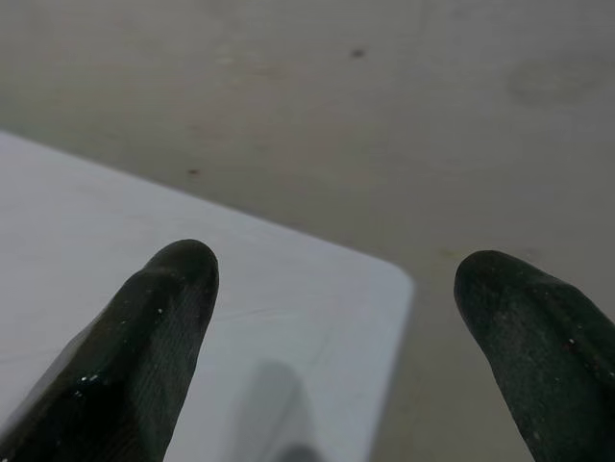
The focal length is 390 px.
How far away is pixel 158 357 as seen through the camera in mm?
66

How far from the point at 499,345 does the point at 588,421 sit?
0.076ft

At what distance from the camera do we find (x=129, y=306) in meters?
0.07

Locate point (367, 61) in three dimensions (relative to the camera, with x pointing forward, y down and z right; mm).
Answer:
(421, -183, 61)

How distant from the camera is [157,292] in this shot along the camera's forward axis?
7.2 centimetres

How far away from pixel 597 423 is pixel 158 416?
0.07 m

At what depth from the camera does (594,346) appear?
62 millimetres

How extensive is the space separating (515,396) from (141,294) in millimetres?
75

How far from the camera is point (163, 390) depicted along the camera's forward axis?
0.07m

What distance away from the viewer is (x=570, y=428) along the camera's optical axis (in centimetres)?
6.4

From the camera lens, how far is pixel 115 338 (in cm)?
6.0

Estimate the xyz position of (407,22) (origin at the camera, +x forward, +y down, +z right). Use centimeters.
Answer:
(39.0, -20.9, 9.7)

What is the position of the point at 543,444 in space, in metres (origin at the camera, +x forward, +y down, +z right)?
(0.071, 0.038, 0.042)

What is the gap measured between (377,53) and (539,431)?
0.41 meters

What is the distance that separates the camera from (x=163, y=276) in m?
0.08

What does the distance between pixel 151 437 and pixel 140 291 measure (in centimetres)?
2.5

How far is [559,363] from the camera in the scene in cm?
6.6
